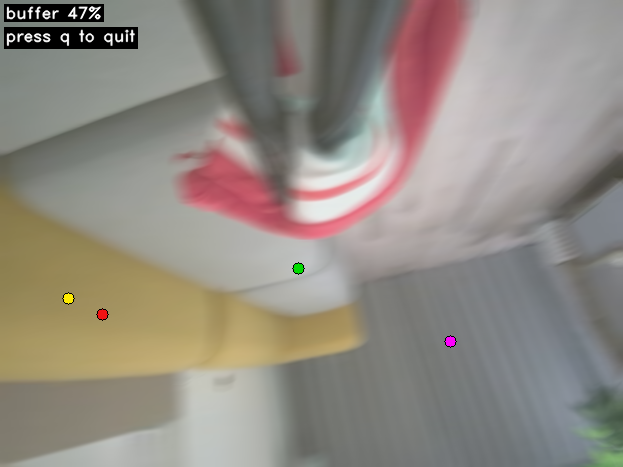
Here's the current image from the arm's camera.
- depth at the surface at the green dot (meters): 1.42
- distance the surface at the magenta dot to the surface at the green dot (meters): 2.57
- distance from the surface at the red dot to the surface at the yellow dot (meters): 0.12
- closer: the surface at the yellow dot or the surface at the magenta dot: surface at the yellow dot
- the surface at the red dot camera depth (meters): 0.90
